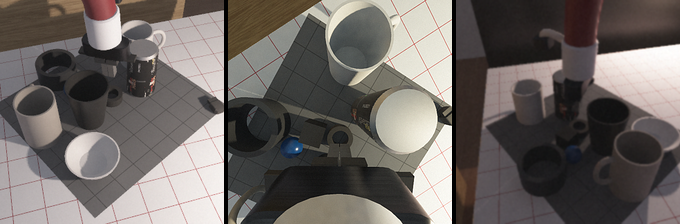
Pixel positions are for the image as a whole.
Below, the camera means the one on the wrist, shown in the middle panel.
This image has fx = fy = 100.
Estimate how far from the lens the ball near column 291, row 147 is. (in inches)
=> I'd say 6.9 in.
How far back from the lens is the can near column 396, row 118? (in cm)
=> Depth: 9.2 cm.
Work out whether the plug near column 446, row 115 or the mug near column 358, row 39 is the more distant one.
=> The more distant is the plug.
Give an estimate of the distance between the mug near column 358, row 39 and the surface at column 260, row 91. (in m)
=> Around 0.205 m.
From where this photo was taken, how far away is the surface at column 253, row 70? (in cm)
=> The surface at column 253, row 70 sits about 19.6 cm away.
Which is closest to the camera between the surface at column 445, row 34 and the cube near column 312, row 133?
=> Looks like the cube near column 312, row 133.
